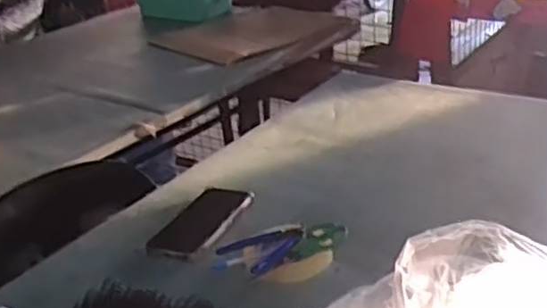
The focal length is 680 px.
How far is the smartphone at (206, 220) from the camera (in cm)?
92.9
